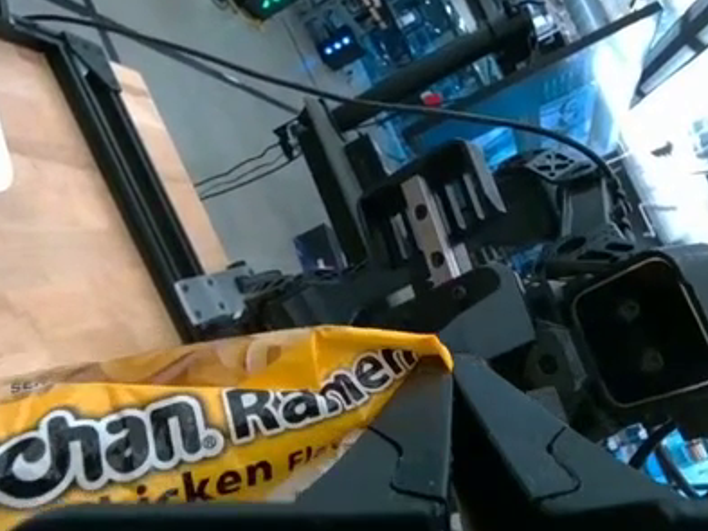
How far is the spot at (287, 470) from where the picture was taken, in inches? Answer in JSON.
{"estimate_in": 3.6}
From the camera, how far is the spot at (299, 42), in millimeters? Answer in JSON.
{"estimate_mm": 5246}
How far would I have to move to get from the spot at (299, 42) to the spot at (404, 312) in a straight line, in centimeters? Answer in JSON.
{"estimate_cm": 543.6}
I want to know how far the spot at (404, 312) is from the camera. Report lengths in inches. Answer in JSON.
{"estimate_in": 8.6}
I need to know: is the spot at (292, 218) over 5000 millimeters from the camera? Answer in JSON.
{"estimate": false}
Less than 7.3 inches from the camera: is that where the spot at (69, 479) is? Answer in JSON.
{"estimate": true}
